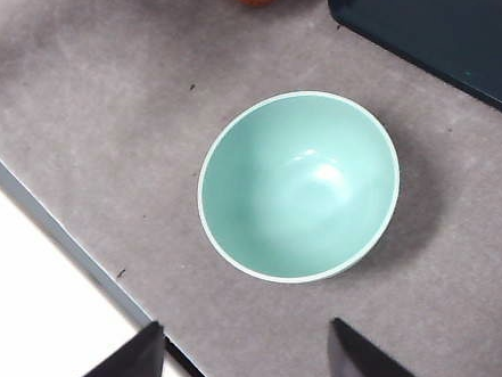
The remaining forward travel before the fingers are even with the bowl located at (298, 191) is 0.234 m.
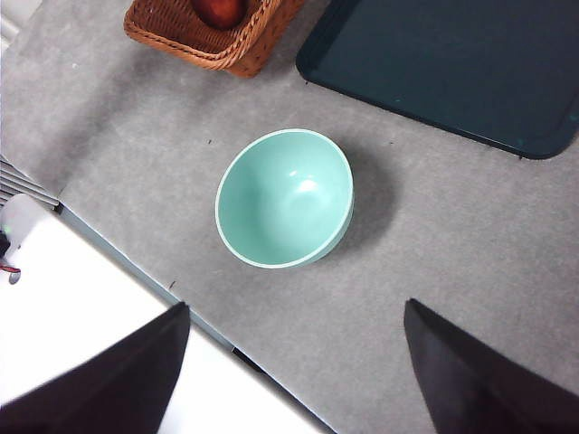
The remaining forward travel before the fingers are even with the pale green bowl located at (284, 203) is 0.260 m.
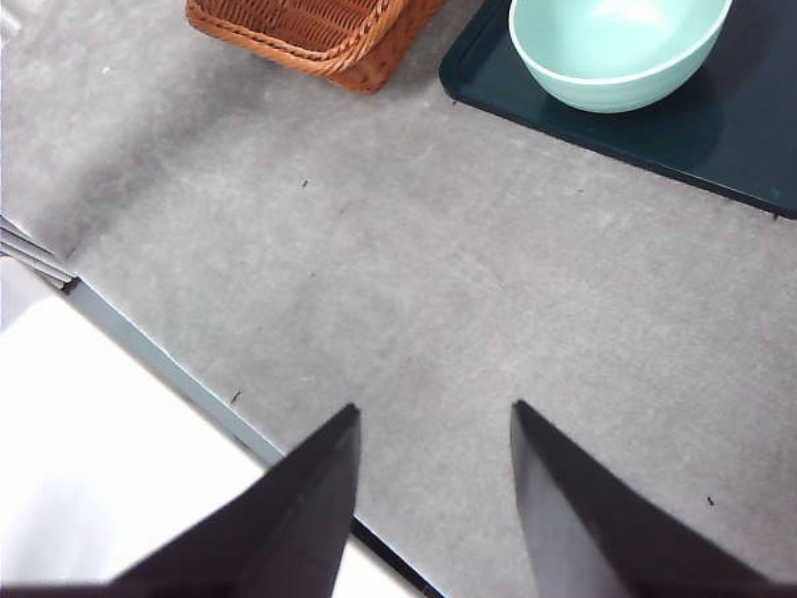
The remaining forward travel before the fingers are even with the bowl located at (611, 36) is 0.311 m.
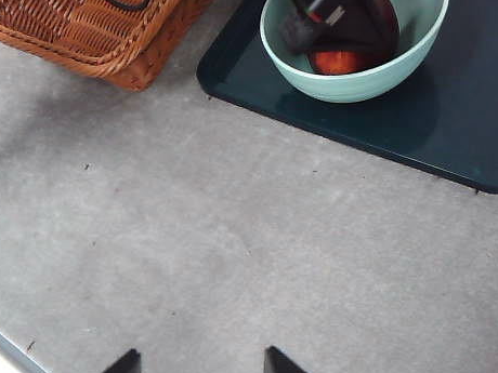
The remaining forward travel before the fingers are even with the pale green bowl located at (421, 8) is 0.259 m.
